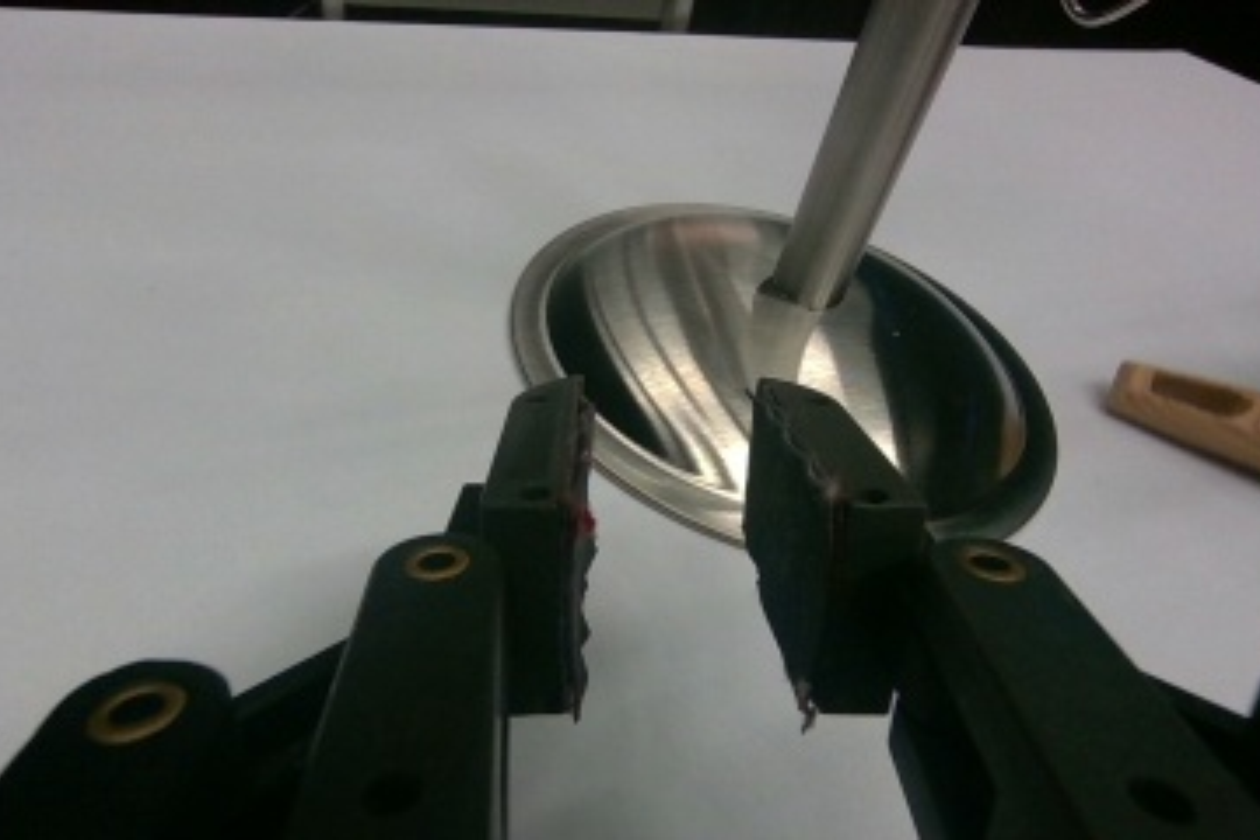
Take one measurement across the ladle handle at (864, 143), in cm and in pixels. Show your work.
Actual span ~ 1.7 cm
Endpoints: (828, 127), (901, 160)
Apparent span = sqrt((901 - 828)**2 + (160 - 127)**2) = 80 px
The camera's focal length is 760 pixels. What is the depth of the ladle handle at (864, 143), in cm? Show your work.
Distance from the camera = focal length * actual span / apparent span = 760 * 1.7 / 80 = 16.1 cm
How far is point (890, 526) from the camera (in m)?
0.075
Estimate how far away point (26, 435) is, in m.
0.148
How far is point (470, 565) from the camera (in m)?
0.071
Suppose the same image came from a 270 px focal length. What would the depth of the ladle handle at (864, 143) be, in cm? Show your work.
Distance from the camera = focal length * actual span / apparent span = 270 * 1.7 / 80 = 5.7 cm
